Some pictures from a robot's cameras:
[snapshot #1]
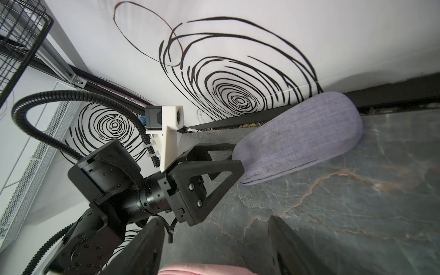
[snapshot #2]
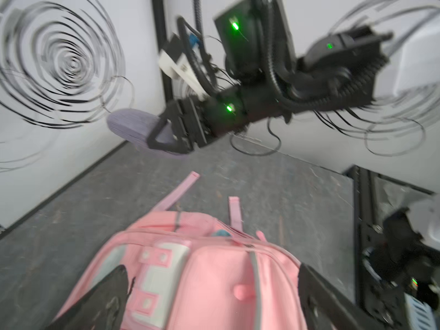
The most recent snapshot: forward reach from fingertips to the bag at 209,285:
10.0 cm.
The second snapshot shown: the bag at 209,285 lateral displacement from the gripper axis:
0.4 cm to the left.
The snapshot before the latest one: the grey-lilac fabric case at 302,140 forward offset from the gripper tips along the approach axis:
7.0 cm.
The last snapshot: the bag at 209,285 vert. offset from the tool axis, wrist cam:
16.5 cm down.
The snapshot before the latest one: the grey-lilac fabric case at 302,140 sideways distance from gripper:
8.8 cm to the right.
